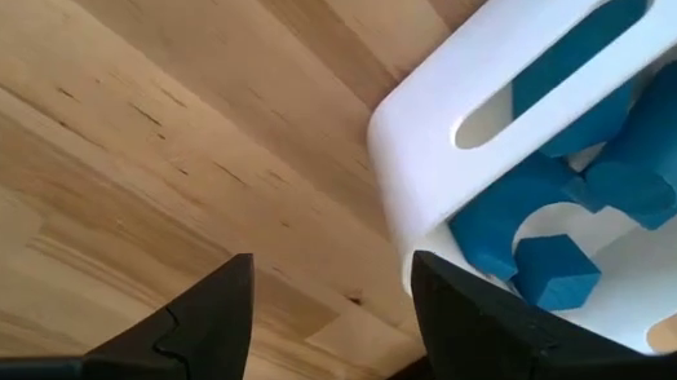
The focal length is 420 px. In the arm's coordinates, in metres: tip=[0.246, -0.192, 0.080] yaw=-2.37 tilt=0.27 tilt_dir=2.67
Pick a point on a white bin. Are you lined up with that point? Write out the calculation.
White bin: pixel (432, 132)
Going straight down, the gripper lands at: (302, 119)
Offset right in the image ≈ 0.039 m
Offset up in the image ≈ 0.017 m (measured parallel to the ground, though from here the point appears below the landing spot)
Image right, in the arm's axes = (cos(yaw), sin(yaw)) = (cos(-2.37), sin(-2.37)) = (-0.717, -0.697)
Image up, in the arm's axes = (-sin(yaw), cos(yaw)) = (0.697, -0.717)
Move = offset right × image right + offset up × image up = 0.039 × (-0.717, -0.697) + 0.017 × (0.697, -0.717) = (-0.016, -0.039) m
Target = tip + move = (0.246, -0.192) + (-0.016, -0.039) = (0.230, -0.231) m
Length of the move = √((-0.016)² + (-0.039)²) = 0.042 m
Lined up (within 0.02 m)? 0.042 ≥ 0.02, so no
